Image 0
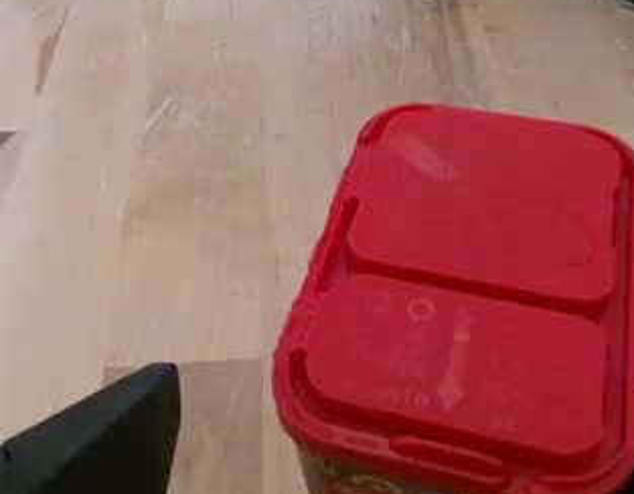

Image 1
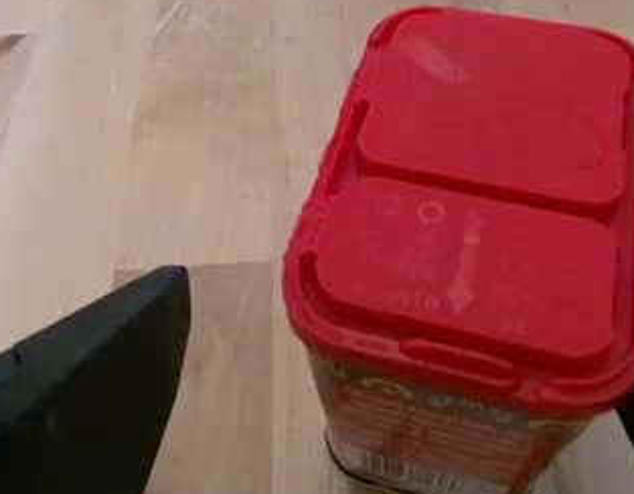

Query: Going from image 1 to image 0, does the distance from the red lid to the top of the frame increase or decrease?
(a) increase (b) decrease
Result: a
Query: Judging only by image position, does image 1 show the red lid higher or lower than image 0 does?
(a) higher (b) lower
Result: a
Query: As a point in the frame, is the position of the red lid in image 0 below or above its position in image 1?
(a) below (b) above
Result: a
